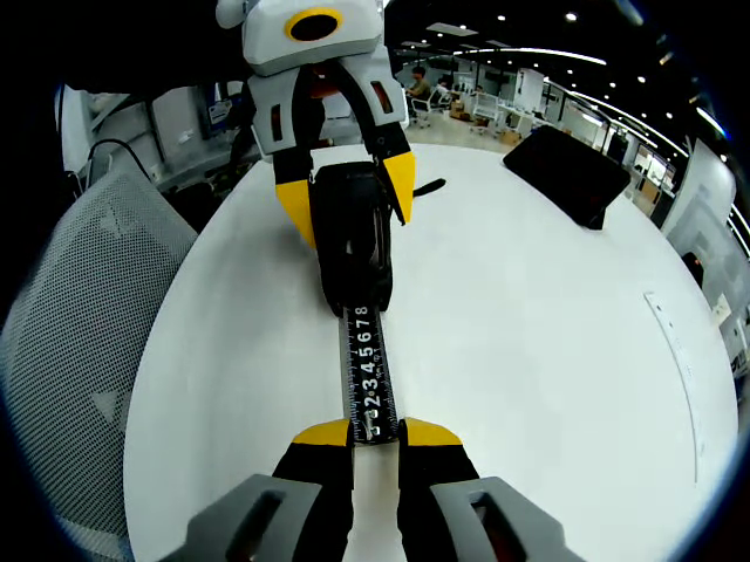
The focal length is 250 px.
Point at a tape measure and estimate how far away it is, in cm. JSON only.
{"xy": [373, 416], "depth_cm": 11.6}
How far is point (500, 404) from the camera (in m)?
0.13
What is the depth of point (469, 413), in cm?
12.5
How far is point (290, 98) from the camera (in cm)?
11.4
